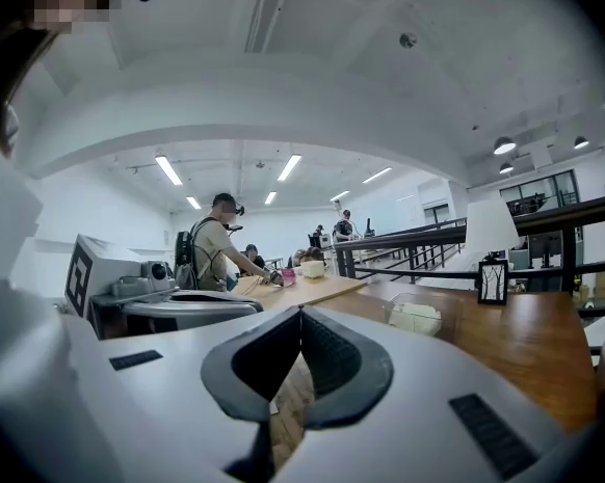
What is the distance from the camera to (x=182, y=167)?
3.27 metres

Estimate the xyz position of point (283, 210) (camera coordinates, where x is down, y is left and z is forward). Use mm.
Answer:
(-1236, 764, 6093)

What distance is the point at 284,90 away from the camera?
1.28m

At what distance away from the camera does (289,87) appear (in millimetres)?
1296

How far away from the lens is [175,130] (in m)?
0.96

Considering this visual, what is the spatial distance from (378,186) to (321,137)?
4.88m

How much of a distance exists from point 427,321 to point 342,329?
1.371ft

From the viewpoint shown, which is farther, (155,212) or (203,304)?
(155,212)

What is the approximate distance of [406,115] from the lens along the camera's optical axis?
6.800ft

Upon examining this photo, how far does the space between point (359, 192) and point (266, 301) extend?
6094 millimetres

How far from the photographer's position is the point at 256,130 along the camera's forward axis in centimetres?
127.8

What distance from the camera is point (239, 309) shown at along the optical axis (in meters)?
0.10

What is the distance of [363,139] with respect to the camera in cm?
175.3

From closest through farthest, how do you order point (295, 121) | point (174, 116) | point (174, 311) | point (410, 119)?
point (174, 311)
point (174, 116)
point (295, 121)
point (410, 119)

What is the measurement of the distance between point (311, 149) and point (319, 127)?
8.378 feet

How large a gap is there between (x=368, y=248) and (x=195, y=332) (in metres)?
1.23

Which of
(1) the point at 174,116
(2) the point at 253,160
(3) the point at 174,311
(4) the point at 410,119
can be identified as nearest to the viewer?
(3) the point at 174,311

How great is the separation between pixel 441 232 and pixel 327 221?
559.5 cm

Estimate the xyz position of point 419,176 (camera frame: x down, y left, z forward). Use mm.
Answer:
(-2156, -3954, 4314)

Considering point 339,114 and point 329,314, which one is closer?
point 329,314

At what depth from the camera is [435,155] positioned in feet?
8.44

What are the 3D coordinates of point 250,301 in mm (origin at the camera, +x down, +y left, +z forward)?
(45, 39, 110)

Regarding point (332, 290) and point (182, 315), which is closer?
point (182, 315)
